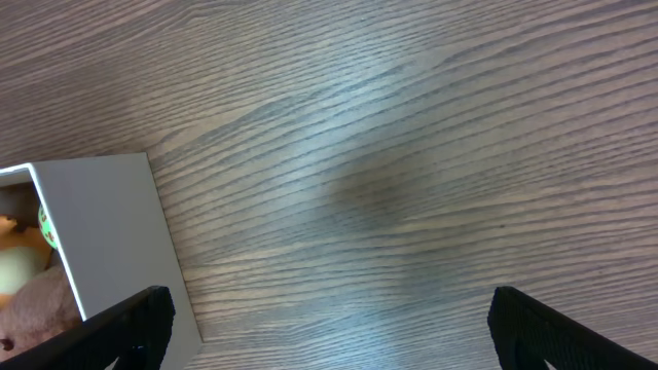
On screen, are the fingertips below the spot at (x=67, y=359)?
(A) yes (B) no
(B)
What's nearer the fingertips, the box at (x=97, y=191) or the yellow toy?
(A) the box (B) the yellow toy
(A)
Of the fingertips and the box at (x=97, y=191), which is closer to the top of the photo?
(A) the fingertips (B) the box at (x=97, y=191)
(B)
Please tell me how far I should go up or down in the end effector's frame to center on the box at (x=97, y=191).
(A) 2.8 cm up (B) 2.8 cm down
(B)
